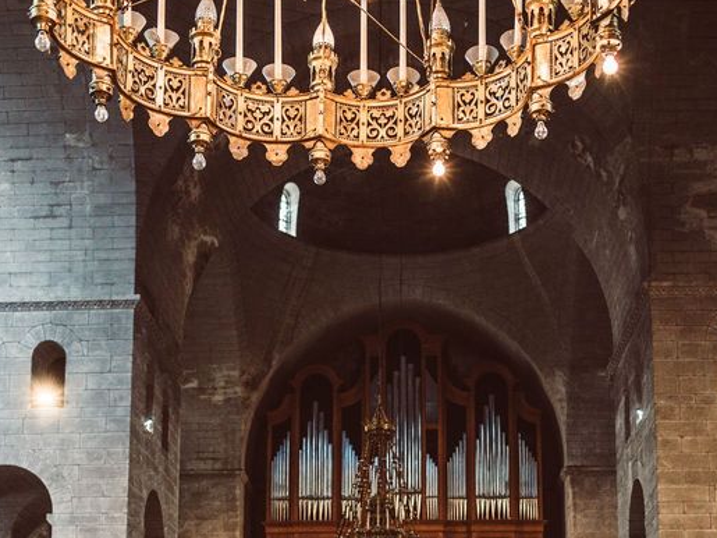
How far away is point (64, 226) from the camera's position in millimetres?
20603

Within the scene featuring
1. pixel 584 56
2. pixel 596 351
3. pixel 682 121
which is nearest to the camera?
pixel 584 56

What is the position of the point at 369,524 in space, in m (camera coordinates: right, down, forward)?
(0.13, 3.00, 18.85)

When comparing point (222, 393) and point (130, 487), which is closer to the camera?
point (130, 487)

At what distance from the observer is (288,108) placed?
419 inches

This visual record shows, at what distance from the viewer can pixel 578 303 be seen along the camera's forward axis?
28.1m

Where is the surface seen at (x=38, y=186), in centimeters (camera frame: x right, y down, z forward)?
(-410, -106, 2061)

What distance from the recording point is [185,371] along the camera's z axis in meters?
28.9

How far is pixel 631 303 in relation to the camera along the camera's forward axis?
69.0 feet

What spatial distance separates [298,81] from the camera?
21909 mm

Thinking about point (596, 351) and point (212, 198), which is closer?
point (212, 198)

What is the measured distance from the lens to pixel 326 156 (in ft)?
34.6

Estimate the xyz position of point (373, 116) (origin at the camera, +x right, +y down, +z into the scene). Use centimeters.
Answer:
(10, -101, 1069)

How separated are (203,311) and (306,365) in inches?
111

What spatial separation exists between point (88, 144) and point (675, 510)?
8.59m

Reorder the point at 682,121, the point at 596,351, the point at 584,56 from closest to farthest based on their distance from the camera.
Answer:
1. the point at 584,56
2. the point at 682,121
3. the point at 596,351

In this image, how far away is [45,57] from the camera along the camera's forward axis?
19.7m

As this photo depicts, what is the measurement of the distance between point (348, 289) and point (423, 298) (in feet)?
4.65

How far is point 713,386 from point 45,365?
8539 millimetres

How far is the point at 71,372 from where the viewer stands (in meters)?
20.3

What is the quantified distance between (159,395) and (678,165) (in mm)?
7722

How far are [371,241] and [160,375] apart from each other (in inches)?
342

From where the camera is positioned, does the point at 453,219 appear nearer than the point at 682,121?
No
